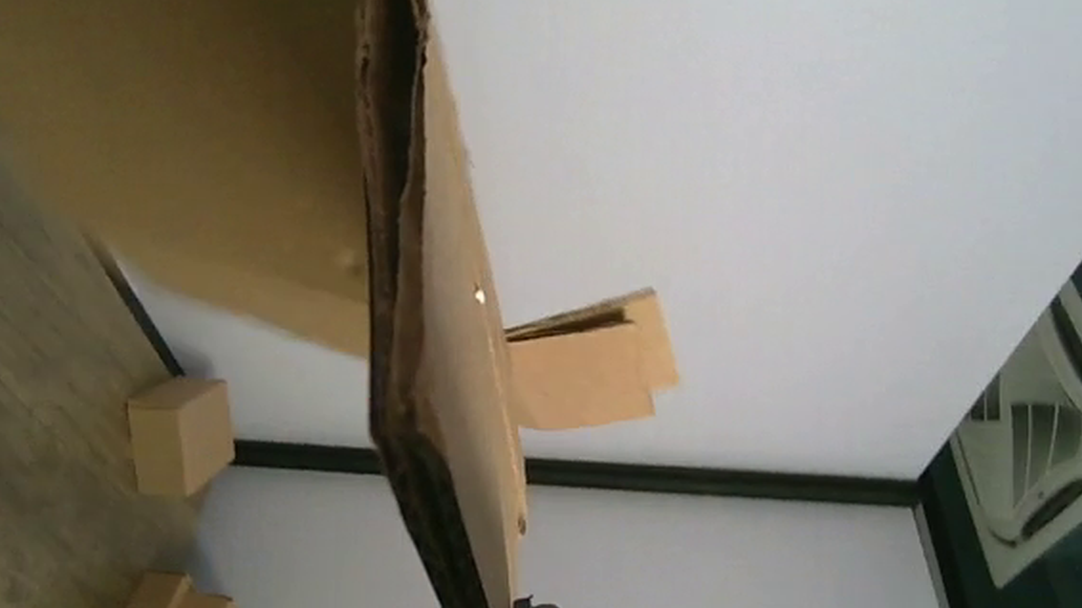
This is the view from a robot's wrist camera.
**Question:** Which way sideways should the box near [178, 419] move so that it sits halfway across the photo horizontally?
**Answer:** right

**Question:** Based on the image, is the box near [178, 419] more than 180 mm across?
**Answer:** no

